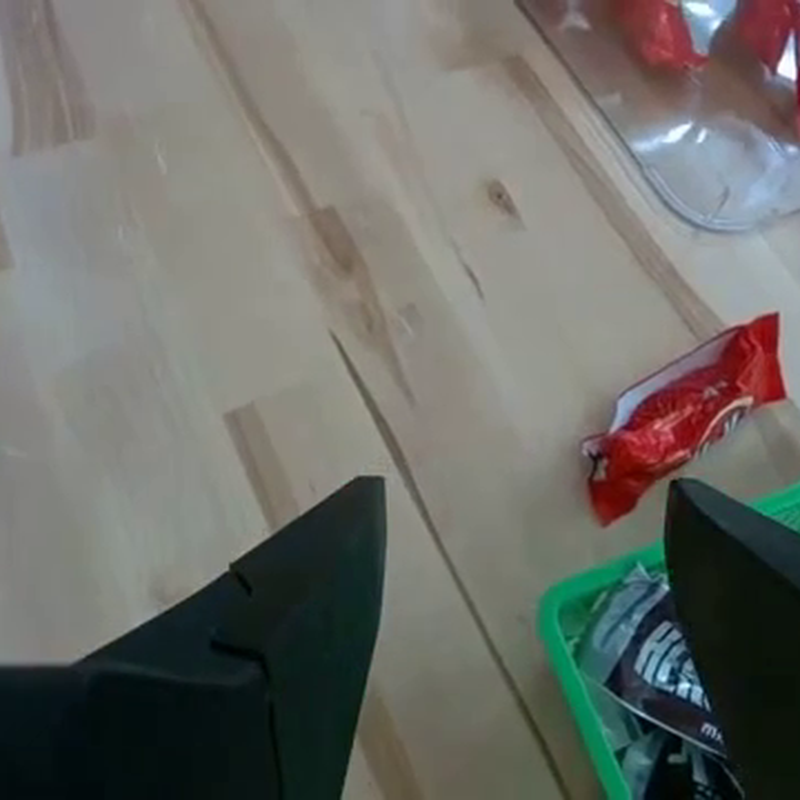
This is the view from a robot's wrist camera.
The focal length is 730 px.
Question: For the shiny red wrapped bar, what's the left/right correction for the gripper?
Answer: For the shiny red wrapped bar: 0.058 meters to the right.

Question: Approach-axis distance from fingertips to the shiny red wrapped bar, please.
Answer: The shiny red wrapped bar is 0.121 meters ahead.

